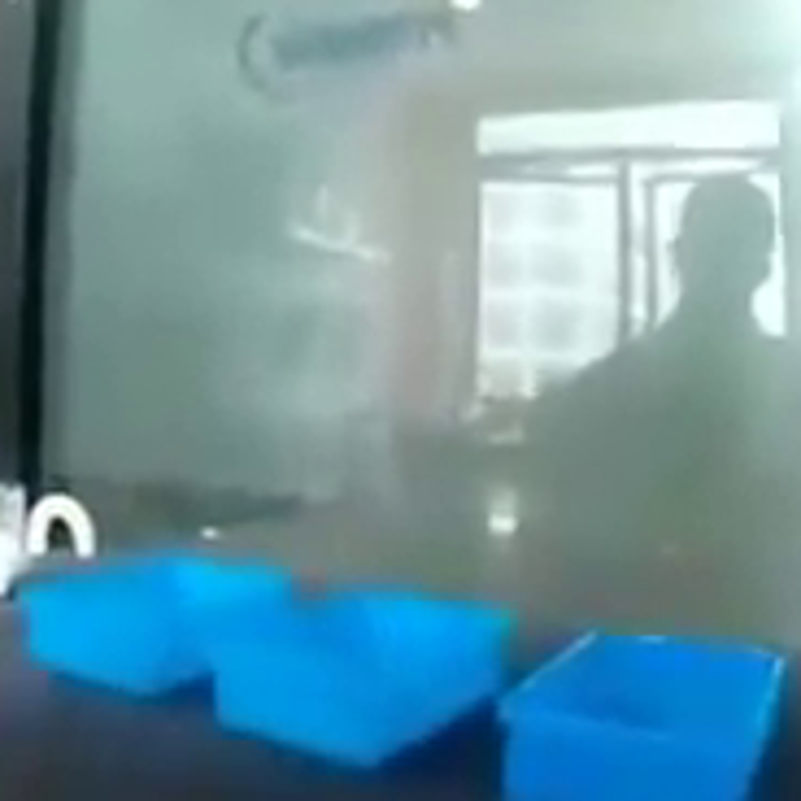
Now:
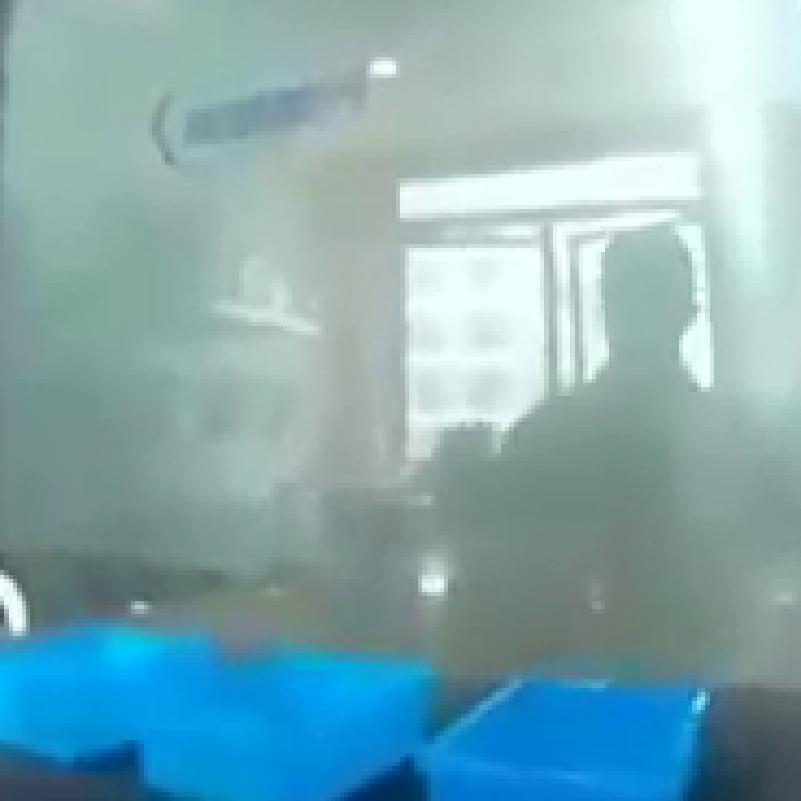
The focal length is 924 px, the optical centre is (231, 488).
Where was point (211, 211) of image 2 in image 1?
[289, 138]
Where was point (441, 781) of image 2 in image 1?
[518, 731]
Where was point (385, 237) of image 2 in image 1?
[462, 170]
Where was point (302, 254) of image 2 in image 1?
[383, 186]
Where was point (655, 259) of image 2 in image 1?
[733, 208]
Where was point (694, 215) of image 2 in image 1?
[772, 165]
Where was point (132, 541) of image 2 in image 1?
[204, 467]
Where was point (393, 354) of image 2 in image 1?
[468, 288]
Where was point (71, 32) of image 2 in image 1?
out of view
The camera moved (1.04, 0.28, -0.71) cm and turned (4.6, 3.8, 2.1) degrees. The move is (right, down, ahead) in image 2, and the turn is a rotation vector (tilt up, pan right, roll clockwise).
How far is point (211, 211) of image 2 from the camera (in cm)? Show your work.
In image 1: (289, 138)
Lens distortion: too large to triangulate
Depth by eye ≈ 89.2 cm
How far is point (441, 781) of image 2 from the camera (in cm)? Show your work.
In image 1: (518, 731)
Lens distortion: too large to triangulate
Depth by eye ≈ 40.2 cm
